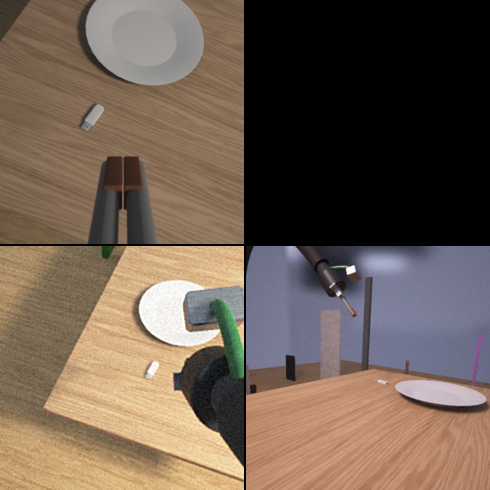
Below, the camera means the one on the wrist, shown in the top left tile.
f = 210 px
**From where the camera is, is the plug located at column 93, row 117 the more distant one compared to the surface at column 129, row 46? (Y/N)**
N

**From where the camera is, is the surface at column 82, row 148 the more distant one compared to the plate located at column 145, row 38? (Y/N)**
N

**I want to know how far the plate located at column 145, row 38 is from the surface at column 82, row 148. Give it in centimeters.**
25.2 centimeters

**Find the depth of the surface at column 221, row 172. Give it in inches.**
14.1 inches

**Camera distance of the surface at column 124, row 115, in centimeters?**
36.8 centimeters

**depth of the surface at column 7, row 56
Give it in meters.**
0.373 meters

